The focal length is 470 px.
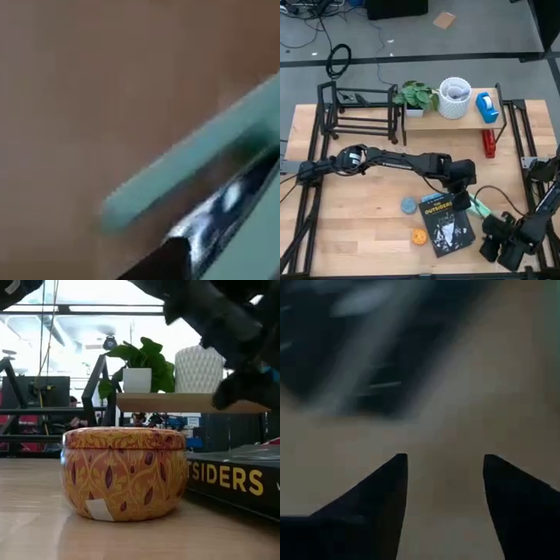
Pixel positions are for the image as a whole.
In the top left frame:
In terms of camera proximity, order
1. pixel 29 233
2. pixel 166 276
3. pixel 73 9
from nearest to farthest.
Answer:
pixel 166 276, pixel 29 233, pixel 73 9

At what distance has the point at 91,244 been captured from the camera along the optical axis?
179mm

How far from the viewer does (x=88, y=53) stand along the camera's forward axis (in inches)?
8.07

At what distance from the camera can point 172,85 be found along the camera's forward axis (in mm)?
209

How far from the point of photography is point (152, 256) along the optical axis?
0.09m

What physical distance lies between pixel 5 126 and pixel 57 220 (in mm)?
41

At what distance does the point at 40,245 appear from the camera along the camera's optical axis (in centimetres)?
17.6

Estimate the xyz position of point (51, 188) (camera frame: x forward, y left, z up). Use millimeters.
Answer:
(183, 32, -19)

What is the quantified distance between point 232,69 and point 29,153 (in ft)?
0.32

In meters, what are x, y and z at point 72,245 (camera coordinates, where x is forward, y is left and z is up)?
(0.178, 0.024, -0.039)

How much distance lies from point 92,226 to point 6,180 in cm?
3.5

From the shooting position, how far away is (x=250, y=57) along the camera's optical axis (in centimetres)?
22.2

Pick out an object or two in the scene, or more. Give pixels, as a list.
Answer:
- stapler (248, 181)

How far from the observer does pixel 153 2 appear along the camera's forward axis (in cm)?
22.0

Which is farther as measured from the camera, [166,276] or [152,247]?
[152,247]

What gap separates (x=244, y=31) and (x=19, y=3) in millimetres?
100

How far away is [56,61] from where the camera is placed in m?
0.20
